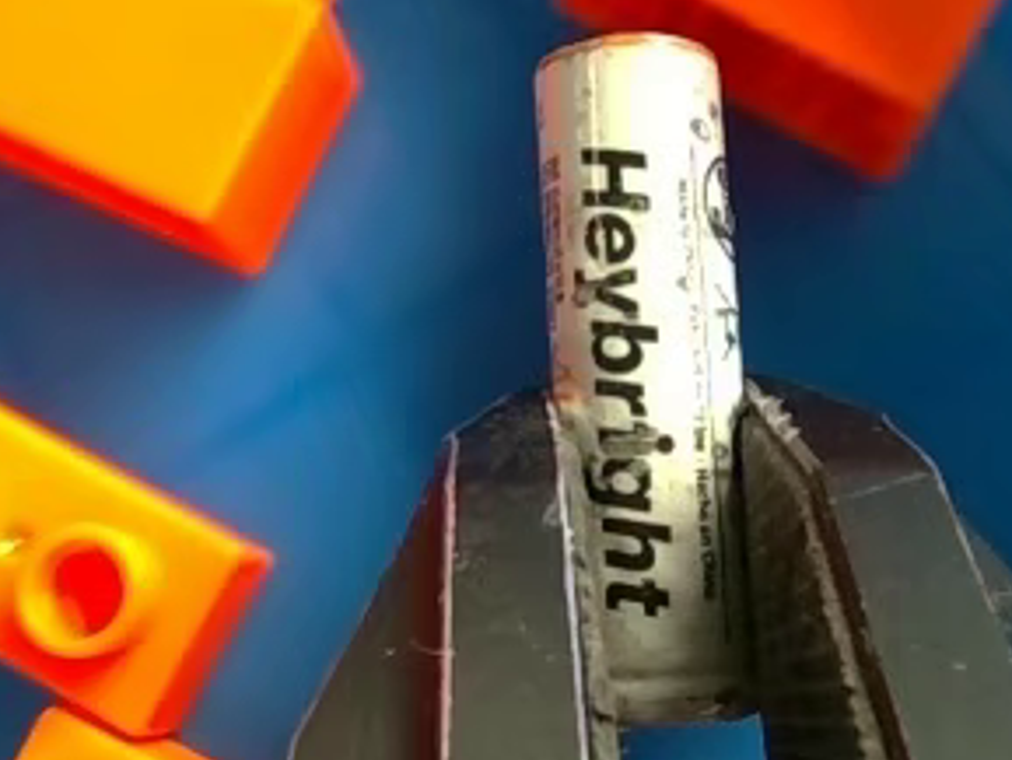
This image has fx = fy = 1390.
Along whichever side is longest, how long is the silver battery in centimeters? A rough figure will do. Just the number.
Answer:
5
At what distance from the camera does the silver battery appear in centimeters? A rough figure will do. Just the number.
Answer:
10
Could you tell me whether the silver battery would fit into a gap 2.9 centimetres wide? Answer yes or no.
Answer:
Yes
